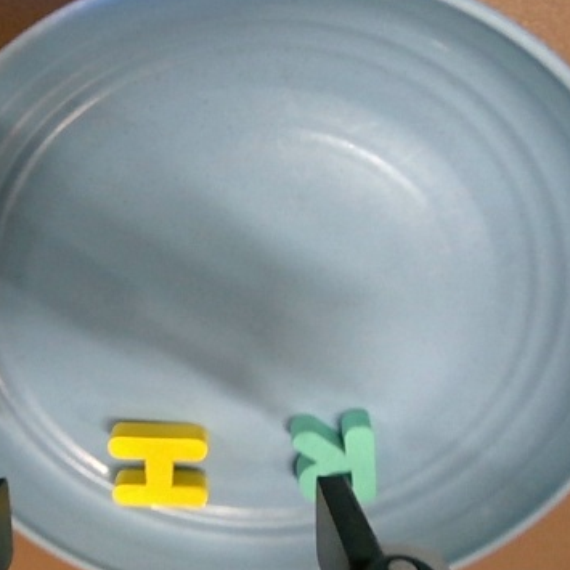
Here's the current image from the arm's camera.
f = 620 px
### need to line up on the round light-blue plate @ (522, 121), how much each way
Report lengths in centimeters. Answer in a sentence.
Move 8.3 cm to the right and 9.5 cm up to align with the round light-blue plate @ (522, 121).

